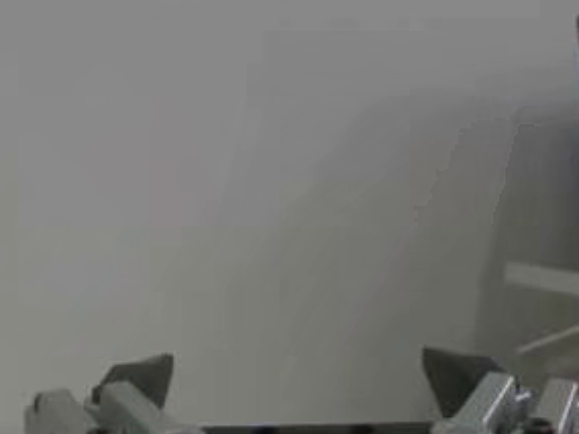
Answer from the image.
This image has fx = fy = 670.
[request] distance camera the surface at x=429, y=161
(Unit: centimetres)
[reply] Around 66.2cm
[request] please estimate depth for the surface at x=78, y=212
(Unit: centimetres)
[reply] Around 55.4cm
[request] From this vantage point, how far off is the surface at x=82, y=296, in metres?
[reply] Around 0.558m
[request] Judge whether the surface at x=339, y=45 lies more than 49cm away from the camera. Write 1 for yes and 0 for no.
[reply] 1
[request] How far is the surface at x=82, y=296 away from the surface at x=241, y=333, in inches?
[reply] Around 5.6in
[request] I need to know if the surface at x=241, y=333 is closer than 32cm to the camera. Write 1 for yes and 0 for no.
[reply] 0
